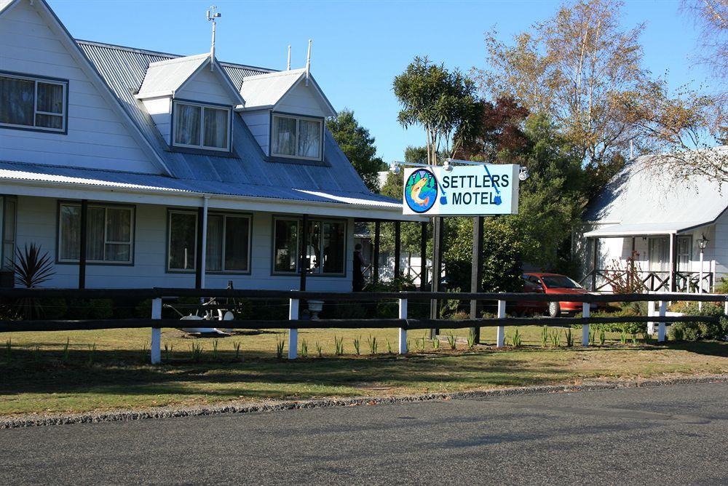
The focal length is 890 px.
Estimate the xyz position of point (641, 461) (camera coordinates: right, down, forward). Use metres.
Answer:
(2.45, 1.94, 7.84)

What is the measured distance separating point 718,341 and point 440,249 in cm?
662

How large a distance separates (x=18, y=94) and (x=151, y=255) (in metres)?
5.42

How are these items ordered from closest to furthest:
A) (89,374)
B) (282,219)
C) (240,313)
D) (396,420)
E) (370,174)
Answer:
1. (396,420)
2. (89,374)
3. (240,313)
4. (282,219)
5. (370,174)

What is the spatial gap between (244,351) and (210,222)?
36.0ft

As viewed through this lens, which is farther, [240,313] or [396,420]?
[240,313]

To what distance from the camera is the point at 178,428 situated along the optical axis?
8812mm

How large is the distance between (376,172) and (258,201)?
138ft

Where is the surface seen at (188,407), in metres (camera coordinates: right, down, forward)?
(-1.96, 1.84, 9.89)

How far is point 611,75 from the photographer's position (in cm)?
5034

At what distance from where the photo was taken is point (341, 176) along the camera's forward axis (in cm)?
2906

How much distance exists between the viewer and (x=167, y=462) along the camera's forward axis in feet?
24.0

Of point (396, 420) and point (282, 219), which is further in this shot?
point (282, 219)

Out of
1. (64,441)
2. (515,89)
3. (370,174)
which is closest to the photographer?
(64,441)

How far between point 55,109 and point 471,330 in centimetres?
1221

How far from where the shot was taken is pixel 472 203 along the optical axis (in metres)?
17.7

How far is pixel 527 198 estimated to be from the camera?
132ft

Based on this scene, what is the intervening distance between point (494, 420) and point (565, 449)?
159 centimetres

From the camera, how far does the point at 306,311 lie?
24.1 m

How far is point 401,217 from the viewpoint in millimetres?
26328

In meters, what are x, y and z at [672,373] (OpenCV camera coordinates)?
(5.12, 2.17, 14.71)

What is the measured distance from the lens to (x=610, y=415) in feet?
33.9
